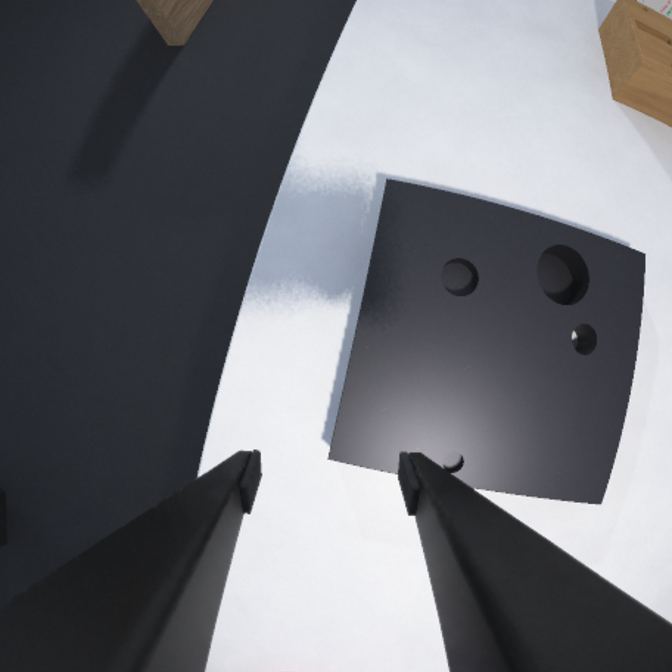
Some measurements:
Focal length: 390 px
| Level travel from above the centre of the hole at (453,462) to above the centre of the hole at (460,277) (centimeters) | 12cm |
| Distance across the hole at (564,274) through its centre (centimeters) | 4cm |
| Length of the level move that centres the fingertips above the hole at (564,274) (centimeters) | 16cm |
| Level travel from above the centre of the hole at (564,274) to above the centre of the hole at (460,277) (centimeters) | 7cm |
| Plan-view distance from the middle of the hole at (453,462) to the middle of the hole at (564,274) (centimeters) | 14cm |
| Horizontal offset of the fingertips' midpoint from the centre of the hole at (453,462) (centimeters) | 7cm |
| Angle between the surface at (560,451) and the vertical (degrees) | 90 deg |
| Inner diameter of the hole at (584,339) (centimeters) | 2cm |
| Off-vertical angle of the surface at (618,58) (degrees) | 0 deg |
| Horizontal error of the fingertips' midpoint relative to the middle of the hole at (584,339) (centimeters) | 16cm |
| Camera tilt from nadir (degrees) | 6 deg |
